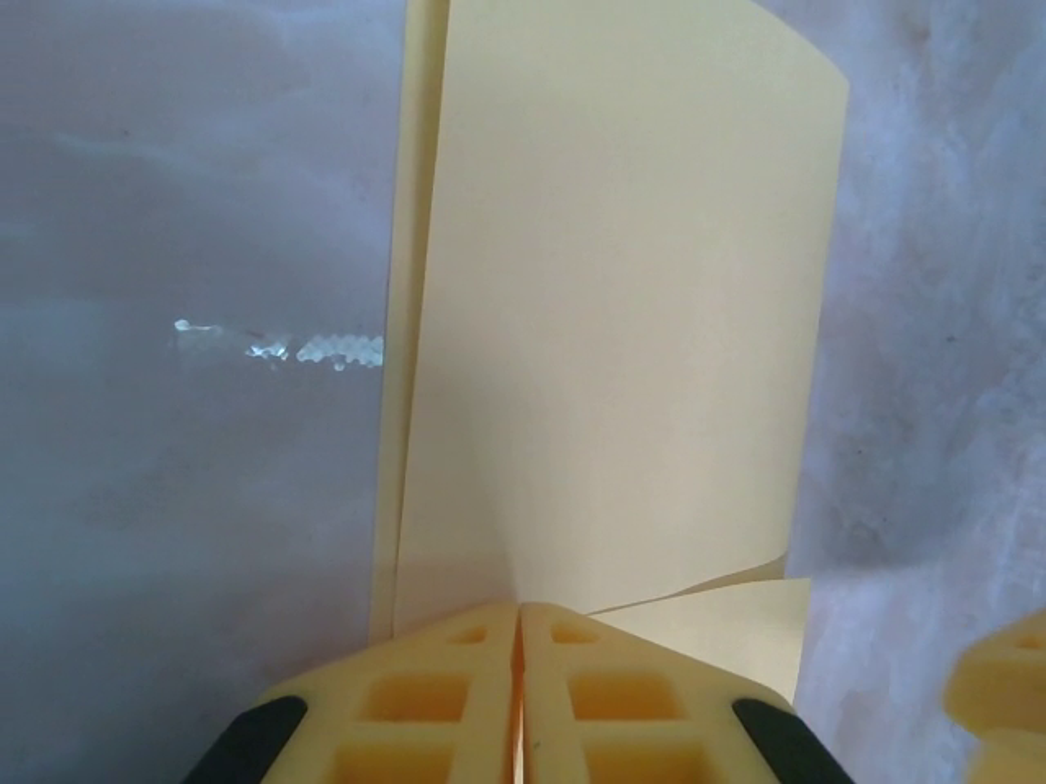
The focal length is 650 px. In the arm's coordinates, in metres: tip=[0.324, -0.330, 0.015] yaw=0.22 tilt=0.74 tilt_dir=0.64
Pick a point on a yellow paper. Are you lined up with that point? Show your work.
Yellow paper: pixel (638, 159)
Spot straight below the gripper: (510, 627)
Offset right in the picture ≈ 0.024 m
Offset up in the picture ≈ 0.069 m
Picture right, in the arm's axes = (cos(yaw), sin(yaw)) = (cos(0.22), sin(0.22)) = (0.976, 0.218)
Picture up, in the arm's axes = (-sin(yaw), cos(yaw)) = (-0.218, 0.976)
Move = offset right × picture right + offset up × picture up = 0.024 × (0.976, 0.218) + 0.069 × (-0.218, 0.976) = (0.008, 0.073) m
Target = tip + move = (0.324, -0.330) + (0.008, 0.073) = (0.332, -0.257) m
Distance to move = √(0.008² + 0.073²) = 0.073 m
Lined up (within 0.02 m)? 0.073 ≥ 0.02, so no
